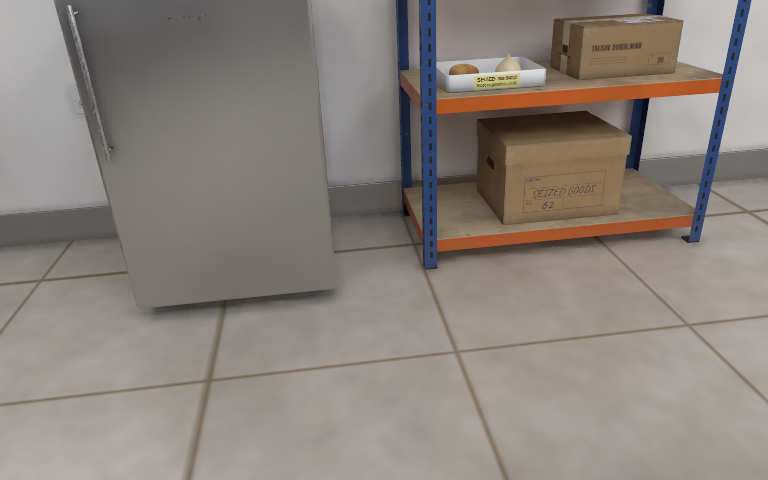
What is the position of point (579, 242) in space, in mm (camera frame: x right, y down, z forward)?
(643, 8, 1940)

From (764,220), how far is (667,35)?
2.588 feet

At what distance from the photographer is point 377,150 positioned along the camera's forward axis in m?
2.133

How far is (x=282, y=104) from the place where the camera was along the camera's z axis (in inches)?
55.75

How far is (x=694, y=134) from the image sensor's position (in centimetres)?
226.7

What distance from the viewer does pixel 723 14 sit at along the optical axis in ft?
6.817

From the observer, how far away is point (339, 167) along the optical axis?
214.2 centimetres

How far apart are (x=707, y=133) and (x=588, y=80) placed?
2.814ft

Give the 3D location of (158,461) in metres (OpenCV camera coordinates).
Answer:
(-0.448, 0.441, 1.173)

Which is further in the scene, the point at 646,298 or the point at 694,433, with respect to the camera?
the point at 646,298

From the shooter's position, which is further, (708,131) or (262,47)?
(708,131)

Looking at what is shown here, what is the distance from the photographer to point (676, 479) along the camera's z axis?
1080 mm

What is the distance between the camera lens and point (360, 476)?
3.666 feet

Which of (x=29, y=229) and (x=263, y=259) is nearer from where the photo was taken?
(x=263, y=259)

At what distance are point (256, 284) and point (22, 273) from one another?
0.875m

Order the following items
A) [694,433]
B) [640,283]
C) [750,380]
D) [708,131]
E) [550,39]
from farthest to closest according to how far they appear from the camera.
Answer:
[708,131] > [550,39] > [640,283] > [750,380] > [694,433]

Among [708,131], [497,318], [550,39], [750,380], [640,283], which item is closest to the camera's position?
[750,380]

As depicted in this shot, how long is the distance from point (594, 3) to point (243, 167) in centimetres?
134.5

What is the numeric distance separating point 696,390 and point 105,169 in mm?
1454

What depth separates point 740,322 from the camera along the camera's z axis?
1.504m

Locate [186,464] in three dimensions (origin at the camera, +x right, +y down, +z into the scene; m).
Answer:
(-0.389, 0.443, 1.163)

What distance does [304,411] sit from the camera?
1282 mm

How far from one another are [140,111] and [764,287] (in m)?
1.710
